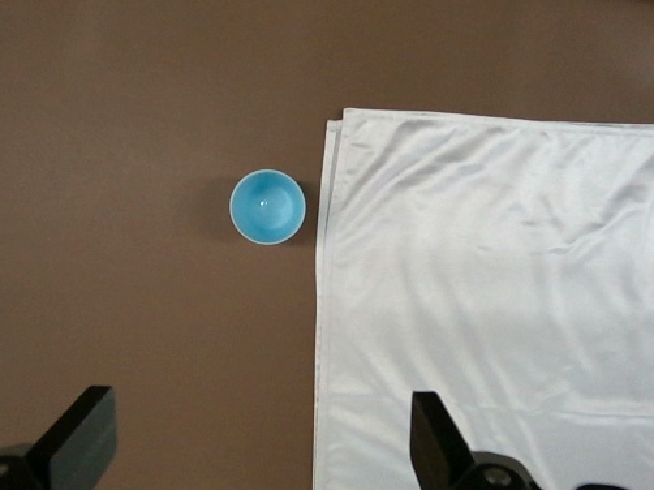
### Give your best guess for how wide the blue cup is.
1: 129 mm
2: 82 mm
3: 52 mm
2: 82 mm

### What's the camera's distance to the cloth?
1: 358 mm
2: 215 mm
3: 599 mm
3: 599 mm

